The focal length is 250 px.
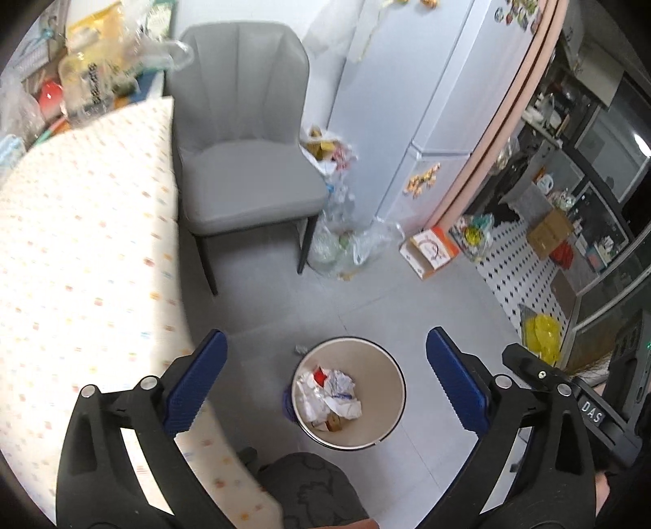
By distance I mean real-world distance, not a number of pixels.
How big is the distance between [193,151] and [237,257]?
486 mm

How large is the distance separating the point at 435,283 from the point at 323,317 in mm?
630

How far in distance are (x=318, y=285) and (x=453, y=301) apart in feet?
2.317

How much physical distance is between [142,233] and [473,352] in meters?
1.313

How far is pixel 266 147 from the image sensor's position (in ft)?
2.612

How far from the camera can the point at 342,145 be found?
1.039 meters

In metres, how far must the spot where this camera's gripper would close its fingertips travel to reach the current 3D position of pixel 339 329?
0.858

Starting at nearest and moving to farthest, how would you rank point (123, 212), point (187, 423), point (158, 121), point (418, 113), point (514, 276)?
point (187, 423) → point (123, 212) → point (158, 121) → point (418, 113) → point (514, 276)

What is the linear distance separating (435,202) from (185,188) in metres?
1.087

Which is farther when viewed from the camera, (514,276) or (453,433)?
(514,276)

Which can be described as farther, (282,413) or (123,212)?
(282,413)

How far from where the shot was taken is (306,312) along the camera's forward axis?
0.961 meters

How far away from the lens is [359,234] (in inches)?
38.73

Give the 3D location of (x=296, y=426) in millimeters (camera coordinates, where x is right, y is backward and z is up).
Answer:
(-97, -705, -557)

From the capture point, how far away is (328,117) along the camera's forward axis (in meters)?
1.075

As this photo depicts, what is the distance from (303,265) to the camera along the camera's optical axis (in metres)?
1.016

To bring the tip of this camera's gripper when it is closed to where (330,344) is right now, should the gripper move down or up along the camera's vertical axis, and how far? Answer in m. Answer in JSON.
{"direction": "down", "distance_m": 0.136}

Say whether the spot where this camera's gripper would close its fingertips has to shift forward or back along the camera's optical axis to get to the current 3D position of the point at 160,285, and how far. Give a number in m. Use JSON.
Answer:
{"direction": "forward", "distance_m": 0.034}

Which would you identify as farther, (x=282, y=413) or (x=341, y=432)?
(x=282, y=413)

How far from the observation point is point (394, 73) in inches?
26.62

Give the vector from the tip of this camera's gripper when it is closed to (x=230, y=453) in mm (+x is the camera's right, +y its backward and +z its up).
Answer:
(-70, -4, -109)

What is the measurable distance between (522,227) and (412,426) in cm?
222.4

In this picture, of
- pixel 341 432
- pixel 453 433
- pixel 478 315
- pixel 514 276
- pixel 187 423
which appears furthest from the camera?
pixel 514 276

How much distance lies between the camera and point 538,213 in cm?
188.6

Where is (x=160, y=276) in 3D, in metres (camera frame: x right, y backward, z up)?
(-0.132, -0.169, -0.013)

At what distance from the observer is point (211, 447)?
0.392 ft

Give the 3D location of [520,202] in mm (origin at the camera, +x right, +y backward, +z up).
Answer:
(2119, -2051, 631)
